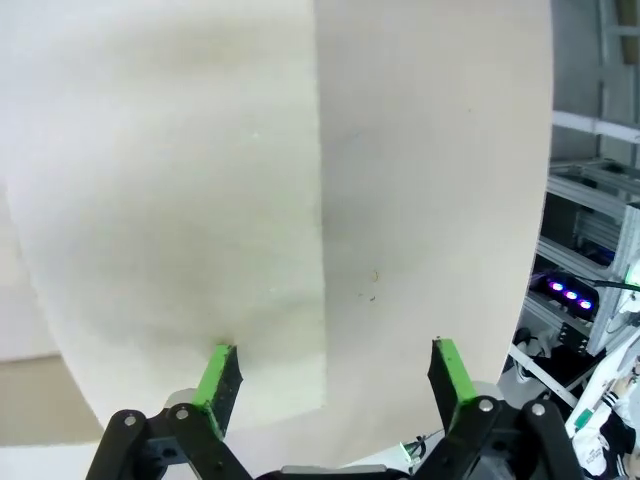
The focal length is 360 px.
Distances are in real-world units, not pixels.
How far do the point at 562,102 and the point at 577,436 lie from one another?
1.482 meters

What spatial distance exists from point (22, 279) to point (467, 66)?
0.376 metres

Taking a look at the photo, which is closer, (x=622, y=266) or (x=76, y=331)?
(x=76, y=331)

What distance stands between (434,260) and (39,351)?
0.347 m

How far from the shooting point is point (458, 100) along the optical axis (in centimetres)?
26.3

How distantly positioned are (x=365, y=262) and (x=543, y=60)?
0.886 ft

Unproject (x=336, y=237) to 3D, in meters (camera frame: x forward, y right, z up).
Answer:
(0.274, 0.012, 0.008)

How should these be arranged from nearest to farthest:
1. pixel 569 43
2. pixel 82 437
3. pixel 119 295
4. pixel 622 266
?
pixel 119 295 → pixel 82 437 → pixel 622 266 → pixel 569 43

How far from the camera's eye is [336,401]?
0.351 meters

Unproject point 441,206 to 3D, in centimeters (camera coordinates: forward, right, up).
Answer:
(29.8, 10.4, 3.5)

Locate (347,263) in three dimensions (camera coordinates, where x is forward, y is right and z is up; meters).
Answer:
(0.286, 0.021, -0.012)

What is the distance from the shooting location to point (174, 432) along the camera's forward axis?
8.7 centimetres

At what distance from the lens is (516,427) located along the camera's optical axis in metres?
0.087

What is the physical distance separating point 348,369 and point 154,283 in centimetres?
25.4

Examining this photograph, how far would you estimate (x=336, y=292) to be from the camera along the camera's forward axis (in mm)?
293

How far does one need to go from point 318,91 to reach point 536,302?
1503 millimetres

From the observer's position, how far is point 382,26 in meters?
0.219

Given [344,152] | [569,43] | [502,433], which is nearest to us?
[502,433]

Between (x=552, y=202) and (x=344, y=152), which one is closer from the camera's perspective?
(x=344, y=152)

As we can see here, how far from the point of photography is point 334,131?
0.785 feet

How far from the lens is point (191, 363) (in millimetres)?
142

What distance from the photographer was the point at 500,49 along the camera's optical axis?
25.7 cm
